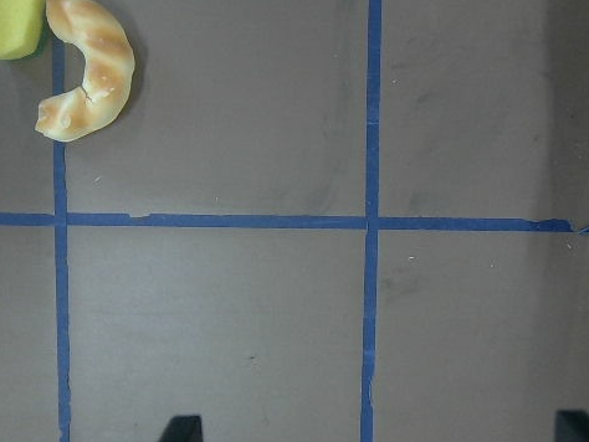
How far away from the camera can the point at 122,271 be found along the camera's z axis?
1.535 ft

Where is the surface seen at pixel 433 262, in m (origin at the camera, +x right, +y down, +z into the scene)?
(0.108, 0.033, 0.443)

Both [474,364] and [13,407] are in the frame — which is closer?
[474,364]

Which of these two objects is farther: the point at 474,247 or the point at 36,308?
the point at 36,308

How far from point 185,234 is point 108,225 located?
0.062 metres

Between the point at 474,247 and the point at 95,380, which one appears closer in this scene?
the point at 474,247

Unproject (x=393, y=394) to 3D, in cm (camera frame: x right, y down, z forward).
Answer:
(7.9, 13.9, 45.6)

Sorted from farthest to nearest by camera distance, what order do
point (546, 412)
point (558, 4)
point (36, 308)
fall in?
point (36, 308) > point (546, 412) > point (558, 4)

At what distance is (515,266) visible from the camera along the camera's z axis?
43.7 centimetres

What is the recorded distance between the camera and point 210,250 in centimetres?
45.9

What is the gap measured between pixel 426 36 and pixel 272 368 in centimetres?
28.5

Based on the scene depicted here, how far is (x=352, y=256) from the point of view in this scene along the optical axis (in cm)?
44.8

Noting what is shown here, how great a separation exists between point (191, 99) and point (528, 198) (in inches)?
10.66

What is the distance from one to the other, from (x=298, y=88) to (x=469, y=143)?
13.7cm

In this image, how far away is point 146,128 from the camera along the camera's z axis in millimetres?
456

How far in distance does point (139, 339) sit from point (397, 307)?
20.7 cm

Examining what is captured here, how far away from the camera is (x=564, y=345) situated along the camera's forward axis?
439 millimetres

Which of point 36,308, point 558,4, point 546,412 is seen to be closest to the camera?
point 558,4

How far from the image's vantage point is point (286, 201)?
44.9cm

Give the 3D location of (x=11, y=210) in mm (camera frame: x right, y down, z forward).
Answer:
(-223, -8, 472)

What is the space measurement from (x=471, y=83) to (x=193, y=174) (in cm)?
22.5

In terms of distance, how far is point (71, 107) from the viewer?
436 millimetres

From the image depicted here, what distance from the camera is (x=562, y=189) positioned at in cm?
42.8
